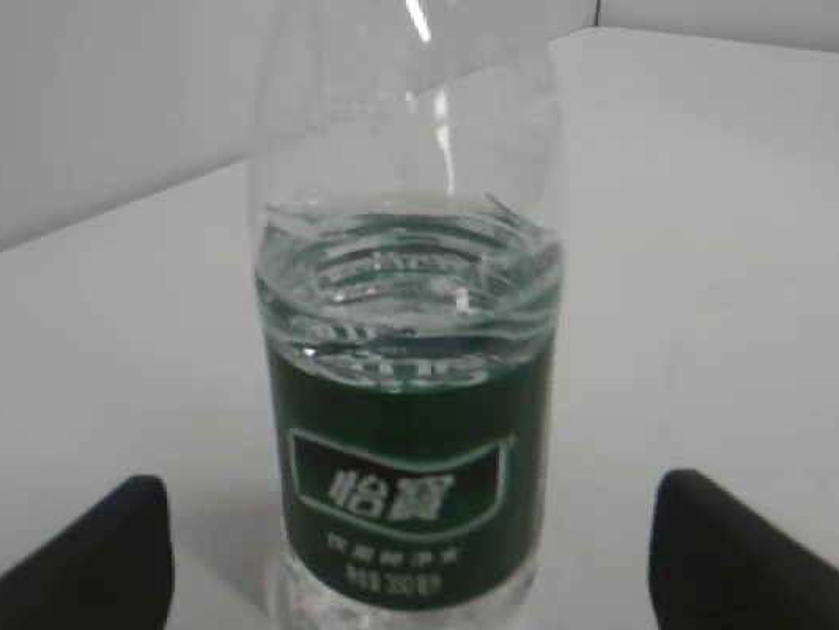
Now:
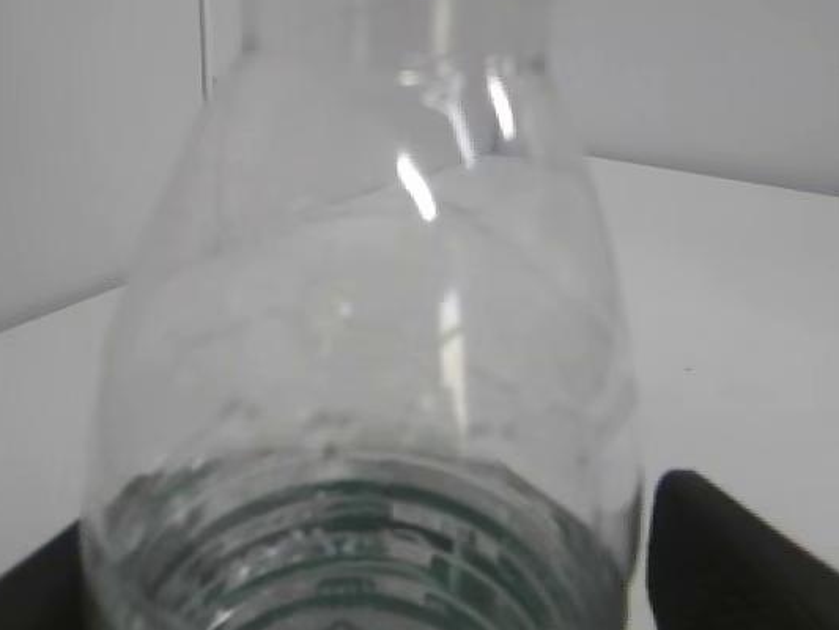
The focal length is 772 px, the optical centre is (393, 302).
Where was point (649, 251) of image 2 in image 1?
[732, 124]
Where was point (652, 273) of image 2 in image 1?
[731, 144]
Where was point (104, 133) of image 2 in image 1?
[231, 30]
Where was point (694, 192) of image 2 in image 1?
[793, 69]
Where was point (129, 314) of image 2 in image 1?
[258, 184]
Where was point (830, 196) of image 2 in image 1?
out of view
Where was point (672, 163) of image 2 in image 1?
[775, 40]
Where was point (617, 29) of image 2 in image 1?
out of view
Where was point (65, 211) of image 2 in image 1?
[203, 100]
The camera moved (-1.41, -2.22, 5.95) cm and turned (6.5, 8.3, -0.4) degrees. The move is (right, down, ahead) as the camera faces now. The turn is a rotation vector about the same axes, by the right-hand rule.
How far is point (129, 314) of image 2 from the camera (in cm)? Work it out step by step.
In image 1: (258, 184)
Lens distortion: small
With the camera's turn undone = (258, 184) rotated by (-6.5, -8.3, 0.4) degrees = (142, 269)
Parallax in y = 269 − 314 = -45 px
Pixels from centre = 269 − 302 = -33 px
Depth = (focal length × move down − pixels from centre × move ahead) ÷ parallax = (772 × (-2.22) − (-33) × 5.95) ÷ (-45) = (-1713.84 − (-196.35)) ÷ (-45) = -1517.49 ÷ (-45) = 33.7 cm
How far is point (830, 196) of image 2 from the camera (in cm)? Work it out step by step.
In image 1: out of view, so can't triangulate
Estimated depth ≈ 62.0 cm
